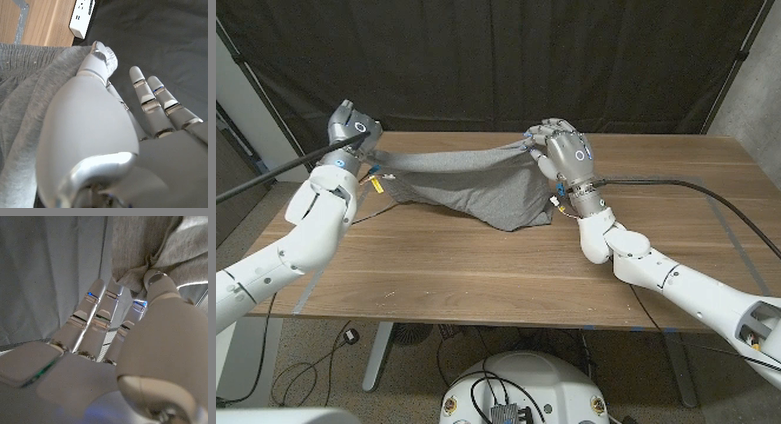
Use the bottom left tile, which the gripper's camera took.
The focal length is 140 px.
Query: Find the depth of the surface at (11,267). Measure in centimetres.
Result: 45.8 centimetres
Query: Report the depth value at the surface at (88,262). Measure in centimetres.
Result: 51.7 centimetres
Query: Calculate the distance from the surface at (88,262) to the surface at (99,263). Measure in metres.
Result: 0.043 metres
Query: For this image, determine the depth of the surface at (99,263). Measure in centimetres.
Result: 53.2 centimetres
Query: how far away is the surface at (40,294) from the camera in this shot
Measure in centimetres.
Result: 54.4 centimetres
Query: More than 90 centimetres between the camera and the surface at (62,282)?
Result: no
